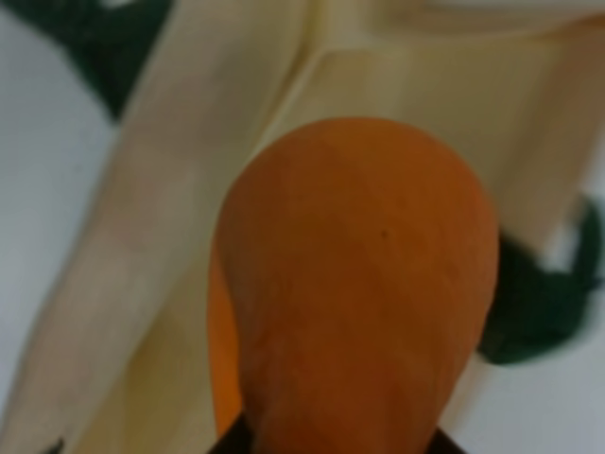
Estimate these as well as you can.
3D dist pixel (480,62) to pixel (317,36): 3.3in
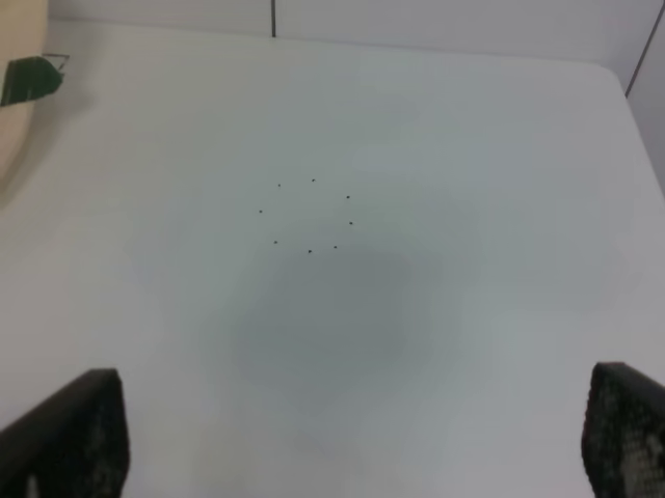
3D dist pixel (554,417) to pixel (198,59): 19.7in
